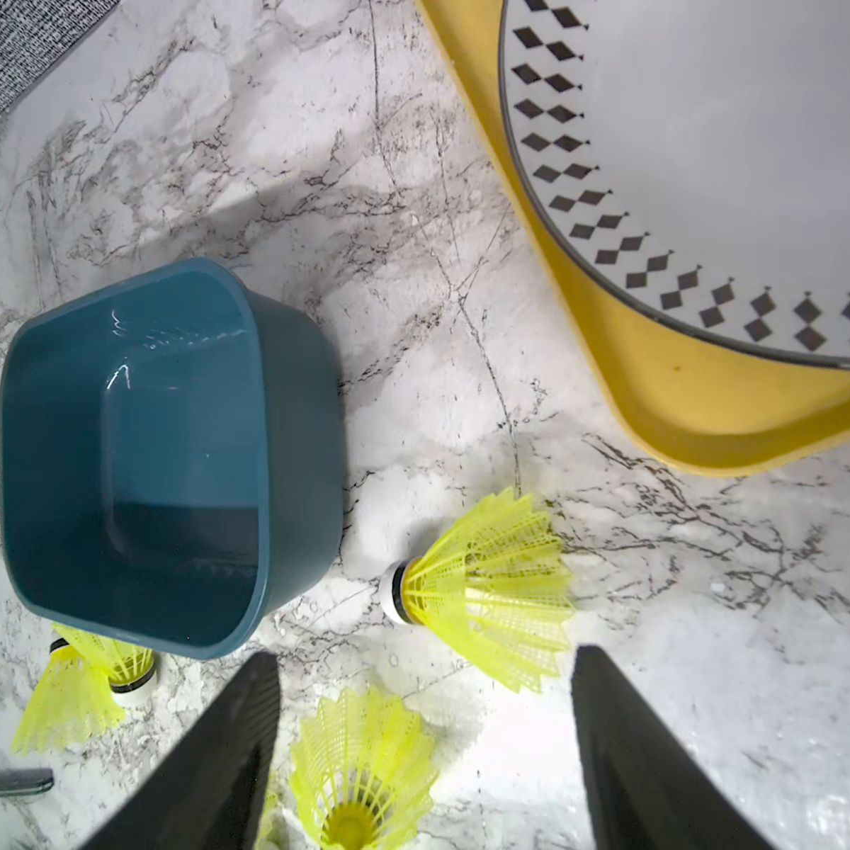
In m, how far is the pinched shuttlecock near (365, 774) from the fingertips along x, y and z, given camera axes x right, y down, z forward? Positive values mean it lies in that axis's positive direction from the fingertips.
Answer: (-0.026, 0.103, 0.121)
